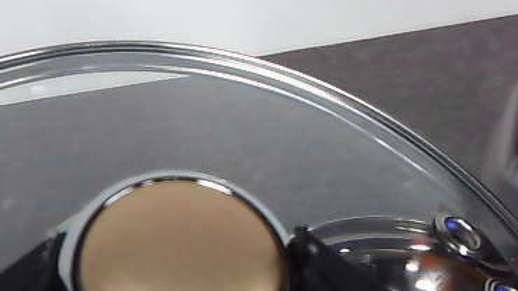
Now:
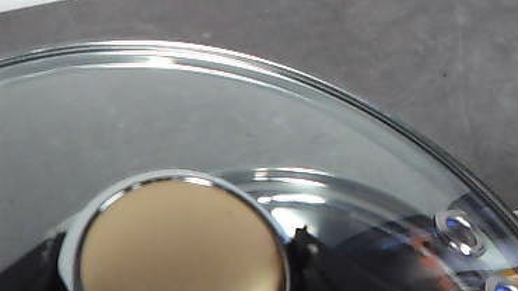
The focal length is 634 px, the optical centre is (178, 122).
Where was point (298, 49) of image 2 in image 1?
[430, 118]
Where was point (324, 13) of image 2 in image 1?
[457, 85]
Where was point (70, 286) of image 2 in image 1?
moved
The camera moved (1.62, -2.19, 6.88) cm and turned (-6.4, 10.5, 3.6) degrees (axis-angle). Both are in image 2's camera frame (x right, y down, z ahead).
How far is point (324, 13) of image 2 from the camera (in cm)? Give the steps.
Match in image 1: (457, 85)
Lens distortion: small
Without the rotation = (457, 85) rotated by (6.4, -10.5, -3.6) degrees = (325, 4)
Parallax in y = 4 − 13 = -9 px, too small to triangulate
Estimated depth ≈ 77.2 cm
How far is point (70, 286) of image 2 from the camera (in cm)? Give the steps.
Match in image 1: it moved, so can't triangulate
Estimated depth ≈ 10.5 cm
